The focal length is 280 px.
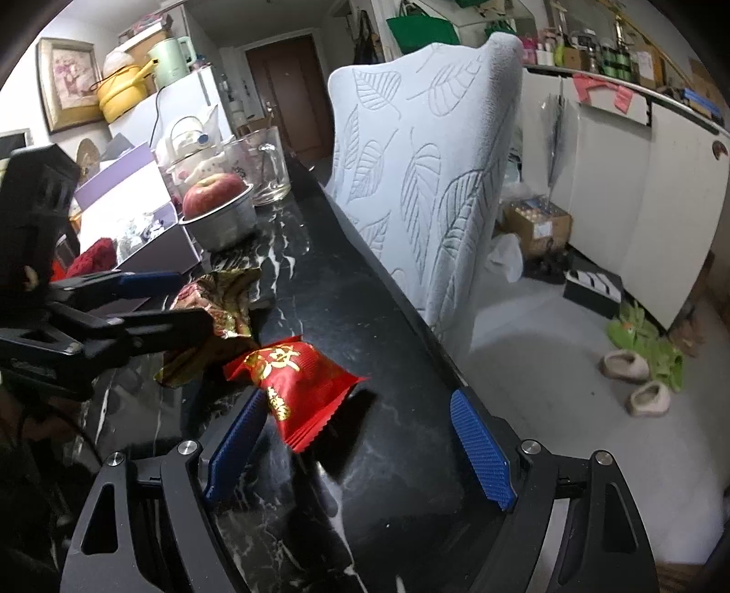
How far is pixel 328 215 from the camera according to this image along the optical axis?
30.1cm

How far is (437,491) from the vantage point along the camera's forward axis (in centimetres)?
9.7

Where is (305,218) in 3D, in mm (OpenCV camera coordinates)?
(-62, -108, 310)

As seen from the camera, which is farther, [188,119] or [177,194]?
[177,194]

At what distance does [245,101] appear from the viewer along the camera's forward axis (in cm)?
248.6

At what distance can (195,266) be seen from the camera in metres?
0.290

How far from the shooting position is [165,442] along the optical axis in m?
0.132

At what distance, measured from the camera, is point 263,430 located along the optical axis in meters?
0.132

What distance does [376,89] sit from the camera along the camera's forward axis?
0.370 metres

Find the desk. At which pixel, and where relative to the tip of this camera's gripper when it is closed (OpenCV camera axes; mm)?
[329,292], offset (-23, -50, 73)

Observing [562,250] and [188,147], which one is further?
[562,250]

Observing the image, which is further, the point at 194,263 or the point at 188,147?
the point at 188,147

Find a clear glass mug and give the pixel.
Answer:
(265, 169)

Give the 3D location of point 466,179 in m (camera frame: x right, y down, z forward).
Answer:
(0.108, -0.134, 0.248)

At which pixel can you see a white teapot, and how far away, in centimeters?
[192,151], 37.1 centimeters

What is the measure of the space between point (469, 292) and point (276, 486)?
286 millimetres

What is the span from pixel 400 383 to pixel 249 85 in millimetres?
3945

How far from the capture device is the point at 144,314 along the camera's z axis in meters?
0.093

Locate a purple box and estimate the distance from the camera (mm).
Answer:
(160,247), 253 mm

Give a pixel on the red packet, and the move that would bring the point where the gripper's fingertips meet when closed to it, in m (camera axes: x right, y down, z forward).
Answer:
(297,379), offset (-0.027, -0.008, -0.015)

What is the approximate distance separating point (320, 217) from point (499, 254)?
1.188 metres

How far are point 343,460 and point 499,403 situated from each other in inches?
34.39

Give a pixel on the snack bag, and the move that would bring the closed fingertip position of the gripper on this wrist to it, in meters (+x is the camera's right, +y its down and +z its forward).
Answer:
(219, 297), offset (-0.091, -0.046, 0.036)
